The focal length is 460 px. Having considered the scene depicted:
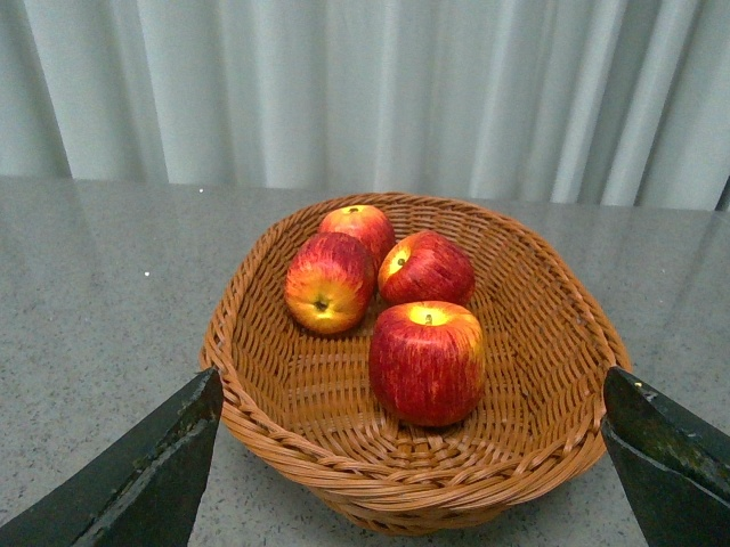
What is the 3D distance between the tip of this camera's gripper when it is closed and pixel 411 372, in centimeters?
14.0

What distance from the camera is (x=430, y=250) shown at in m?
0.32

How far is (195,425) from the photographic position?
85 mm

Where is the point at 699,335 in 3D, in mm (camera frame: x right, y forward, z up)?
(282, 379, -47)

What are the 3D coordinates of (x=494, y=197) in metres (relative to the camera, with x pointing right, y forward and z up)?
(0.192, 0.671, 0.122)

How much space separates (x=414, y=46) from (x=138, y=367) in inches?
19.53

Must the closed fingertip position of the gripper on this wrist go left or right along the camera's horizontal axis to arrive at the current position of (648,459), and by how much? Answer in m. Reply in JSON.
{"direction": "right", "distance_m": 0.044}

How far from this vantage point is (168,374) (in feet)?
1.04

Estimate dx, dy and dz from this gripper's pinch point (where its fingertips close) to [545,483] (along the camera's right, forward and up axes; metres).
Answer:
(0.061, 0.071, -0.057)

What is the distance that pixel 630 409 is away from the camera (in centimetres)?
8.8

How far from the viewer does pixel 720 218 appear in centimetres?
61.9

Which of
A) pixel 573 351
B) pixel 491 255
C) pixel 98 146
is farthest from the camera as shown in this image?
pixel 98 146

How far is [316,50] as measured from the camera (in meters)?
0.60

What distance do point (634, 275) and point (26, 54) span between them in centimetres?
82.1

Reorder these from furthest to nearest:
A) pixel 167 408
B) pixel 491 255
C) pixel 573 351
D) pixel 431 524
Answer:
pixel 491 255 > pixel 573 351 > pixel 431 524 > pixel 167 408

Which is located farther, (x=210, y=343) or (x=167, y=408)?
(x=210, y=343)

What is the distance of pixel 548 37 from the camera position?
573 mm

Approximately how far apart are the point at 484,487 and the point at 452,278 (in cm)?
16.6

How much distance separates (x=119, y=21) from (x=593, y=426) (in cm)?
73.1

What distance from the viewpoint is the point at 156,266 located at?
1.482 ft

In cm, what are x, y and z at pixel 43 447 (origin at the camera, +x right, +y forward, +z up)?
(-18.5, 26.0, -9.7)

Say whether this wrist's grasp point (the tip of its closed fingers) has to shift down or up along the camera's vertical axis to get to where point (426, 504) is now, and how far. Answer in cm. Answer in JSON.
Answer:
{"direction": "down", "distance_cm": 6.0}

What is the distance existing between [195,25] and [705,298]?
668 mm

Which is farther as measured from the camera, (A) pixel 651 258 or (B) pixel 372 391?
(A) pixel 651 258

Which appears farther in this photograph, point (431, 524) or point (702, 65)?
point (702, 65)

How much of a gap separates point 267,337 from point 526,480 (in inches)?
7.36

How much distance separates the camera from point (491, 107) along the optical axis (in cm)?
60.0
